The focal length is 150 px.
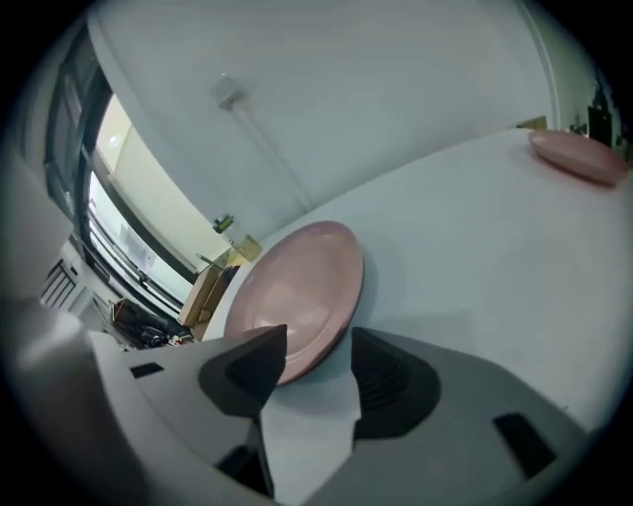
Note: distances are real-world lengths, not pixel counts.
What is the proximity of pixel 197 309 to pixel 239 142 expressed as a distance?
0.629m

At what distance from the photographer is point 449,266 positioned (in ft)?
0.448

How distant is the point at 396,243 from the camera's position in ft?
0.671

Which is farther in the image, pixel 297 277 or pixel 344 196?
pixel 344 196

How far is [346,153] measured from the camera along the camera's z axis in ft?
1.390

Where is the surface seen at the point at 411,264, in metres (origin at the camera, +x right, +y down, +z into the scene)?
(0.119, 0.015, 0.168)

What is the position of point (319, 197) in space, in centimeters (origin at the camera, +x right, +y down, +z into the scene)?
(1.1, -19.9, 51.3)

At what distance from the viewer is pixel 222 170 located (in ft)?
1.407

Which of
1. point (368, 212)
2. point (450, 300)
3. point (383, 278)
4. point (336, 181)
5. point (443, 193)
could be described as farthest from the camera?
point (336, 181)

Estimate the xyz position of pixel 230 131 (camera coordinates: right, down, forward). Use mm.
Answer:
(-275, -387, 358)

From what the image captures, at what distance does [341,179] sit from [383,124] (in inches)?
9.10

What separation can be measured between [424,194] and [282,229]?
443 mm

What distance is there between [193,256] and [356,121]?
139.6cm

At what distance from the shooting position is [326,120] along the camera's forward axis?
360mm

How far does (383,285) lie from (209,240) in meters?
1.159

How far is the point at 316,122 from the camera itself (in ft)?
1.193

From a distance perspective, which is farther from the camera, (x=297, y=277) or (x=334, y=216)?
(x=334, y=216)

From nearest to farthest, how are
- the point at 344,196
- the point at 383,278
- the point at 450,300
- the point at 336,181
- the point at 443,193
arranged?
the point at 450,300 < the point at 383,278 < the point at 443,193 < the point at 344,196 < the point at 336,181

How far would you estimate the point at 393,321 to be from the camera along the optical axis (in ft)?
0.451

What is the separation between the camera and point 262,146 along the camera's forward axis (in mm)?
401

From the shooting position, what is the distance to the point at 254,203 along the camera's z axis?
0.512m

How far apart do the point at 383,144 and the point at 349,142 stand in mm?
114
